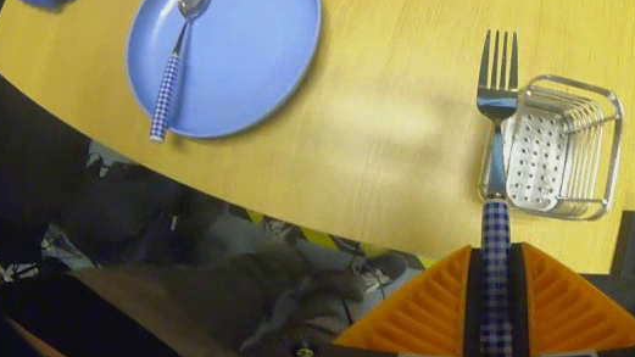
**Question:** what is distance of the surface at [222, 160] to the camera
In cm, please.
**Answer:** 37.7

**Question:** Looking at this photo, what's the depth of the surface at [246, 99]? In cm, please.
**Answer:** 35.7

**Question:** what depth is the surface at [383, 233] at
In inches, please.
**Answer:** 13.4

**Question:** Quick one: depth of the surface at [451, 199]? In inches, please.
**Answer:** 12.8

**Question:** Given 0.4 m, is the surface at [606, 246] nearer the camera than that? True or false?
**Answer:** True.

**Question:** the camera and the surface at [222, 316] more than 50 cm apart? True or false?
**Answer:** True.

